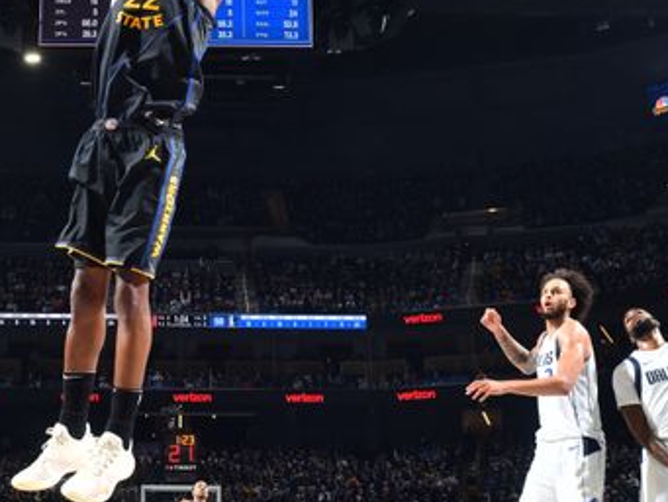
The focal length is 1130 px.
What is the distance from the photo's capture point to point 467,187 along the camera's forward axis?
116 ft

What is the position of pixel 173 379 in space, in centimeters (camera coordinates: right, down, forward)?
(-451, 360, 3149)

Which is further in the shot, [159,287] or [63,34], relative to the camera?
[159,287]

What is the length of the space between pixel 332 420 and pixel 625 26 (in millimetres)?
13921

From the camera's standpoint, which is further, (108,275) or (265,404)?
(265,404)

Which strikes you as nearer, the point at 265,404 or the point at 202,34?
the point at 202,34

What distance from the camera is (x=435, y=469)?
31.2 m

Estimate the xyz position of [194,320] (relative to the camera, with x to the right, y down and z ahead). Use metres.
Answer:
(-3.70, 1.85, 29.86)

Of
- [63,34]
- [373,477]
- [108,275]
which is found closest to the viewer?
[108,275]

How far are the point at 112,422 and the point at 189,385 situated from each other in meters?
25.9

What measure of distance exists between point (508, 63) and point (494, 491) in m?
12.8

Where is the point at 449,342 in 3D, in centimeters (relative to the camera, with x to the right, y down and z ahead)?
(338, 270, 3442)

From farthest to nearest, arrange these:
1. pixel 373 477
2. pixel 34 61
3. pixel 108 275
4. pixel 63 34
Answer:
pixel 373 477
pixel 34 61
pixel 63 34
pixel 108 275

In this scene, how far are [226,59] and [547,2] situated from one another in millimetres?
5644

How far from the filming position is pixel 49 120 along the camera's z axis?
34.7m

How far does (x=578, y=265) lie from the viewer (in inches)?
1293

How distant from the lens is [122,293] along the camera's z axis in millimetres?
5149

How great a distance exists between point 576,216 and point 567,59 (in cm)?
480

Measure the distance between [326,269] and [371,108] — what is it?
5403 mm

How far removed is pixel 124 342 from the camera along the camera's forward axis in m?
5.19

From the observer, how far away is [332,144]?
36022mm

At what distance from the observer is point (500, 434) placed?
3311cm

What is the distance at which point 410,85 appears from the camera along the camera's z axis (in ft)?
115
